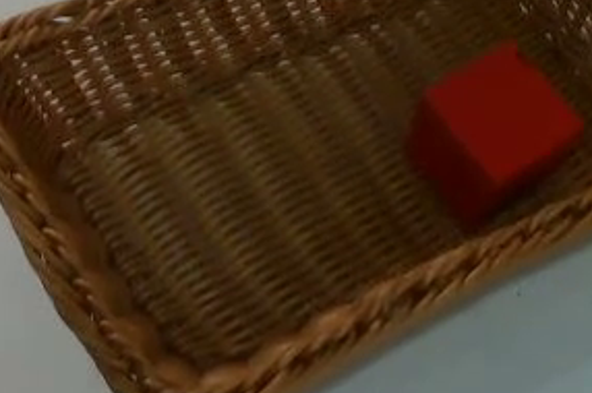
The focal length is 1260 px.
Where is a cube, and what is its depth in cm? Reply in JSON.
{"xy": [493, 131], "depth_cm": 50.9}
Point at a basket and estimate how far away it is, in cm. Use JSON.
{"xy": [36, 168], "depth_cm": 49.7}
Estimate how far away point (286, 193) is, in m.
0.545
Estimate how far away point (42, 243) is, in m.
0.465
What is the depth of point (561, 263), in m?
0.561
